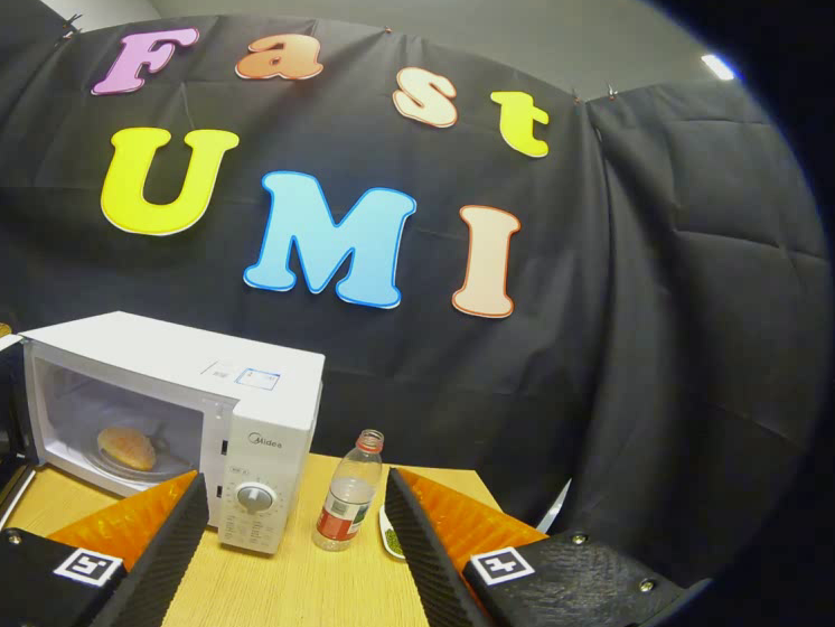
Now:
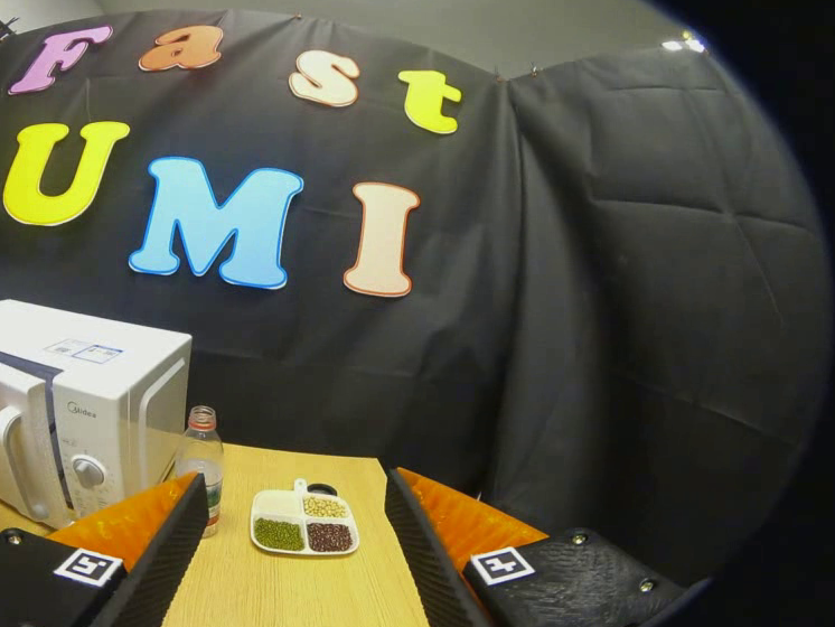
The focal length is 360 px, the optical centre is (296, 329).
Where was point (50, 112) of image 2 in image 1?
[146, 116]
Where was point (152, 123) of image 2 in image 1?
[260, 134]
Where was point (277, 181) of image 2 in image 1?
[391, 202]
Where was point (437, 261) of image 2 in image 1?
[535, 284]
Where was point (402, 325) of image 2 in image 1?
[503, 345]
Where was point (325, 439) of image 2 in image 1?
[429, 453]
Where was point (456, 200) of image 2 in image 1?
[551, 224]
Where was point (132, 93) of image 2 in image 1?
[233, 101]
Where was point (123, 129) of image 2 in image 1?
[232, 139]
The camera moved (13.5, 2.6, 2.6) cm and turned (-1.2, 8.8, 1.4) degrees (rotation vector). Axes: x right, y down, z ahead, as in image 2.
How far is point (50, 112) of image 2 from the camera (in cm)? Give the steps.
Match in image 1: (146, 116)
Lens distortion: too large to triangulate
Depth by eye: about 63.1 cm
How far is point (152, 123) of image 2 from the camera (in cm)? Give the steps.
Match in image 1: (260, 134)
Lens distortion: too large to triangulate
Depth by eye: about 69.8 cm
